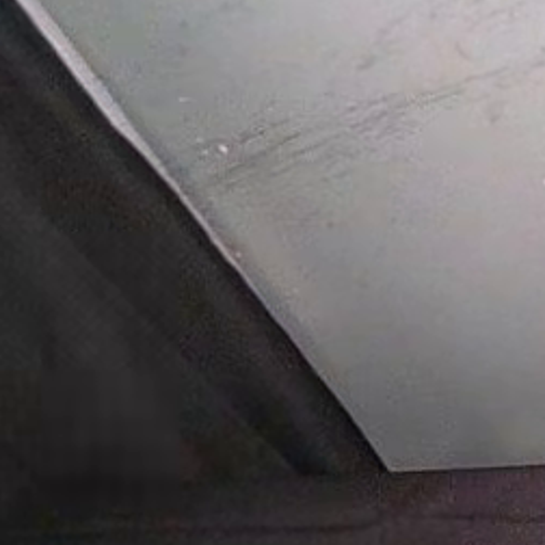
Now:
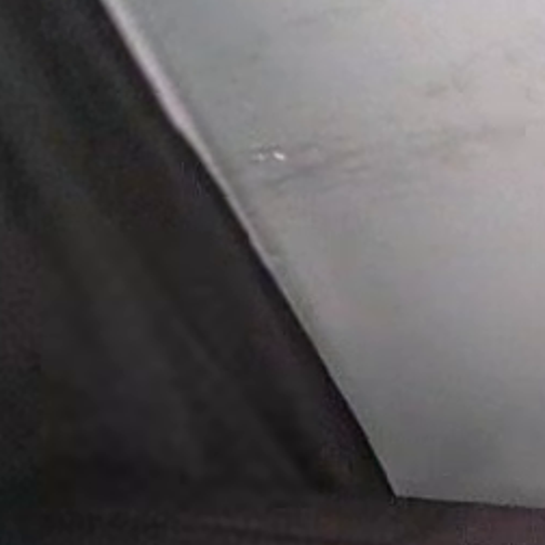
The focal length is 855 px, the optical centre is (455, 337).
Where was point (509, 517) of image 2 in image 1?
[487, 479]
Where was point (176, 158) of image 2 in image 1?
[122, 165]
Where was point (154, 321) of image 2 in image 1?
[122, 331]
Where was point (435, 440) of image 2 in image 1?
[425, 416]
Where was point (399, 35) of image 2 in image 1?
[320, 7]
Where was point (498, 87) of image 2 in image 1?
[427, 47]
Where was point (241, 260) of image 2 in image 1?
[203, 260]
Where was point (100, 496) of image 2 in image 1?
[82, 511]
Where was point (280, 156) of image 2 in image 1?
[224, 149]
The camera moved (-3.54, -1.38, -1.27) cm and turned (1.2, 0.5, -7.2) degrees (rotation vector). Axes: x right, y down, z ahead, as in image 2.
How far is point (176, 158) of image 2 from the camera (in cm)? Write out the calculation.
Match in image 1: (122, 165)
Lens distortion: small
Without the rotation = (122, 165) rotated by (-1.2, -0.5, 7.2) degrees = (138, 142)
Shift in x = 138 - 176 = -38 px
Pixels from centre = 138 - 455 = -317 px
Depth = (focal length × move right - pixels from centre × move ahead) / shift = (855 × (-3.54) - (-317) × (-1.27)) / (-38) = (-3026.7 - 402.59) / (-38) = -3429.29 / (-38) = 90.2 cm
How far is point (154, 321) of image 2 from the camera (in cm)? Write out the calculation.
Match in image 1: (122, 331)
Lens distortion: small
Without the rotation = (122, 331) rotated by (-1.2, -0.5, 7.2) degrees = (116, 307)
Shift in x = 116 - 154 = -38 px
Pixels from centre = 116 - 455 = -339 px
Depth = (focal length × move right - pixels from centre × move ahead) / shift = (855 × (-3.54) - (-339) × (-1.27)) / (-38) = (-3026.7 - 430.53) / (-38) = -3457.23 / (-38) = 91.0 cm
